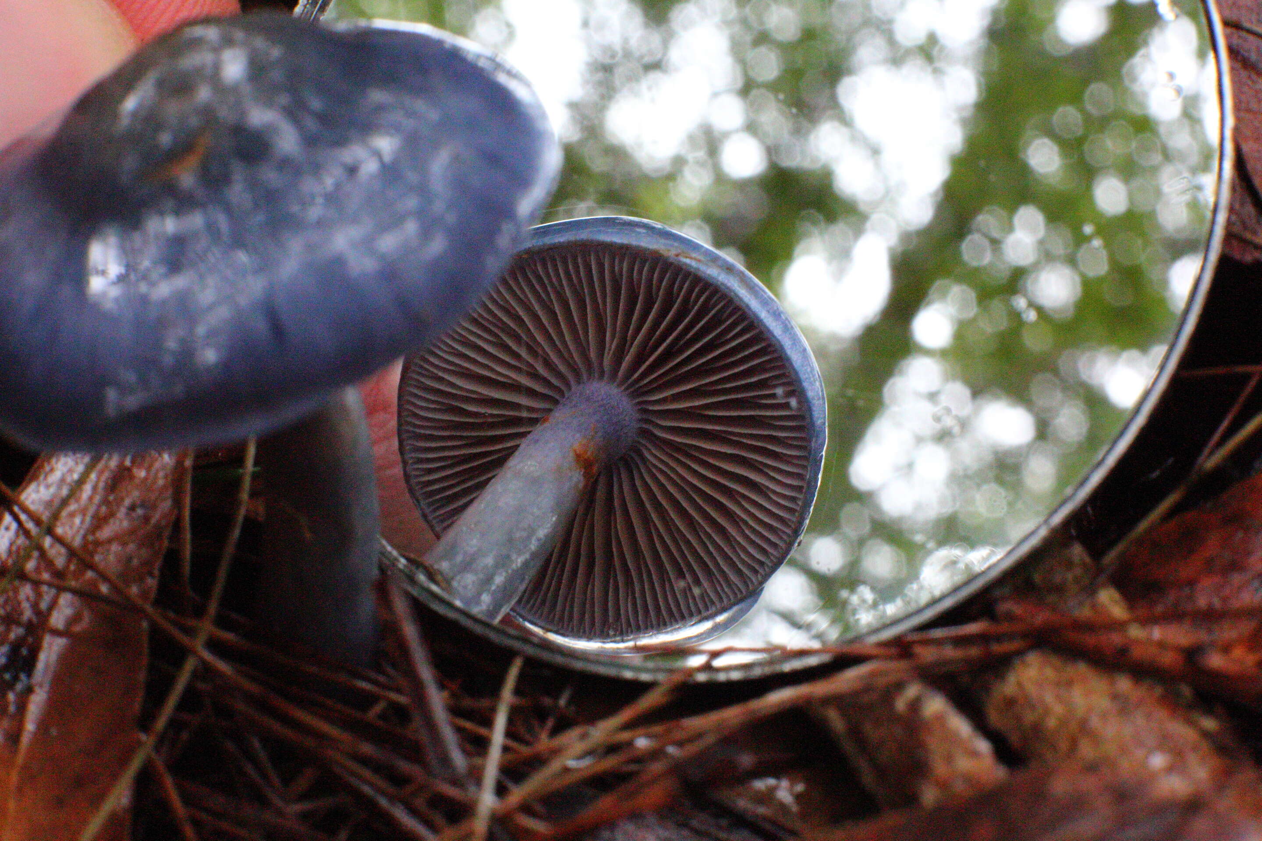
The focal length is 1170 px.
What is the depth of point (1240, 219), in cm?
10.5
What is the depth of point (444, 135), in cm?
8.0
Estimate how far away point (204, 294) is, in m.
0.074
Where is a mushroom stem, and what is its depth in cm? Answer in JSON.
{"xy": [320, 532], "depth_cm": 9.2}
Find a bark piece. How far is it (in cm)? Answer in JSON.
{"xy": [912, 744], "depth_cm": 8.1}
